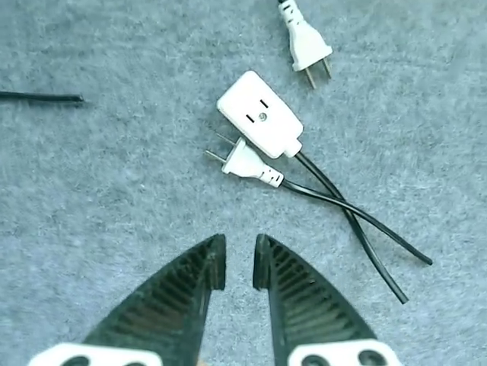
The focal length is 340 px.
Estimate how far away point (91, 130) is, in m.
0.212
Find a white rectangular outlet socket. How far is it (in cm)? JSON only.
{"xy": [251, 104], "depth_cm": 20.0}
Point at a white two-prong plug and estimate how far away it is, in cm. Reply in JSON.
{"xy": [310, 49], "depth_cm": 20.5}
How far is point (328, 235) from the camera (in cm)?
24.3
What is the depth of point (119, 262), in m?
0.232
